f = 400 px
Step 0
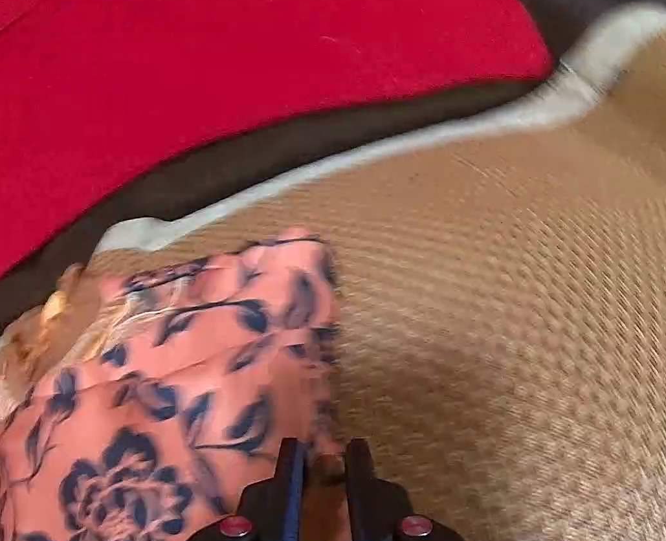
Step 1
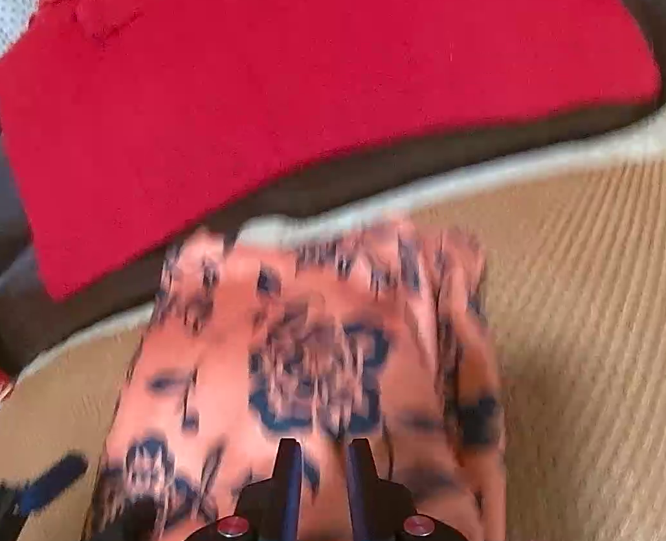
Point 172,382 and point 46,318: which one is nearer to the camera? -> Point 172,382
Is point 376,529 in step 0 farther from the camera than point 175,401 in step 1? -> No
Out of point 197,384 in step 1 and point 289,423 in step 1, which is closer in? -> Point 289,423 in step 1
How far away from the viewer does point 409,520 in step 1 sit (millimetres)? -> About 69 mm
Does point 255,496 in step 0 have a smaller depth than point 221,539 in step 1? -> No
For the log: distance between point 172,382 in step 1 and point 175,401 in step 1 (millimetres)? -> About 14 mm
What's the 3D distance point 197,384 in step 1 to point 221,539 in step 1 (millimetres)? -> About 138 mm
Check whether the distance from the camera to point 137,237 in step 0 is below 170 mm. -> No
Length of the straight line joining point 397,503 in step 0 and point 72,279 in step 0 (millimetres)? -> About 317 mm
